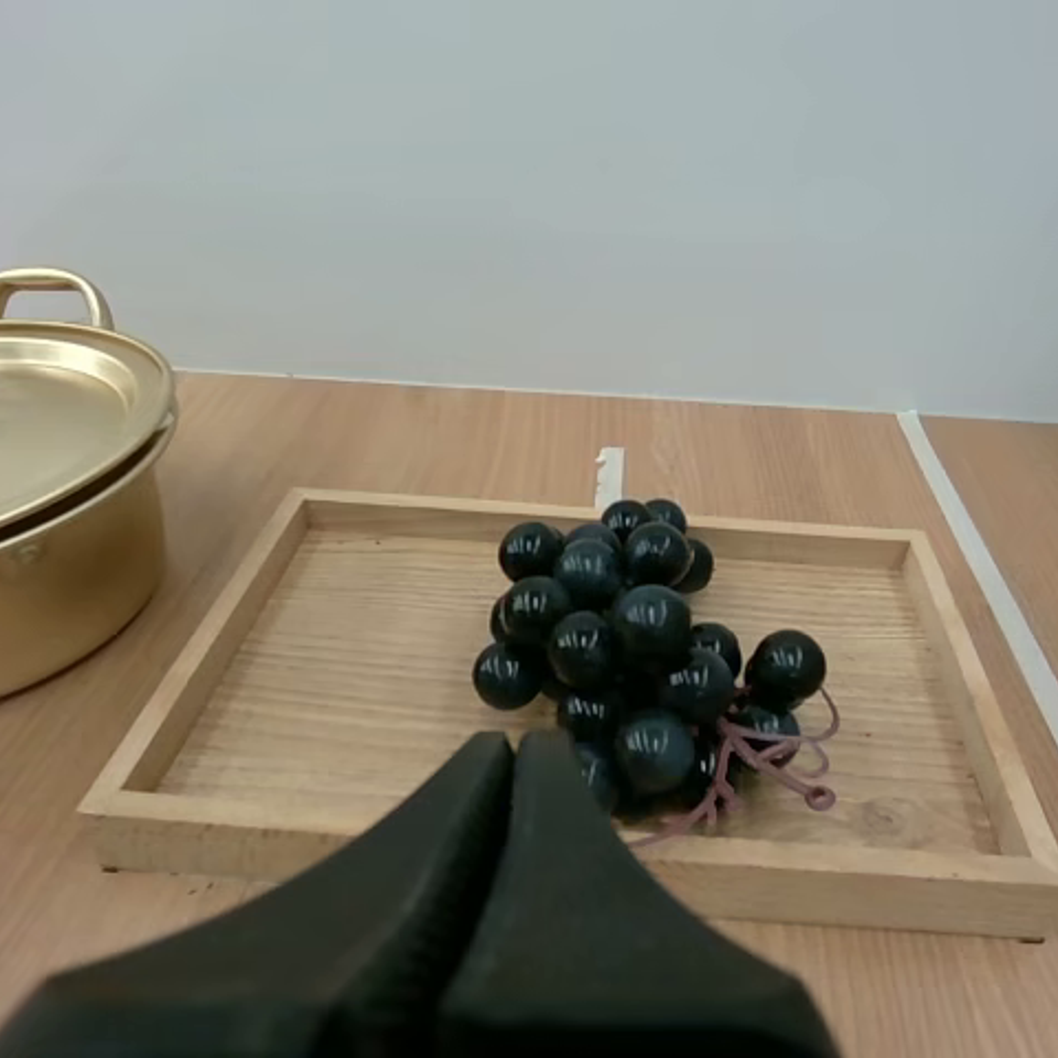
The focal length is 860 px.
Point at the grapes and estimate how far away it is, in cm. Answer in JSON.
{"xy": [633, 640], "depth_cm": 22.6}
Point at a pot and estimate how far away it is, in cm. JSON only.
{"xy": [16, 508], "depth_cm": 24.3}
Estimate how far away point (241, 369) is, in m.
0.488
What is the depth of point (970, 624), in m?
0.338
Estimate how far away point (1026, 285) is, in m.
0.442
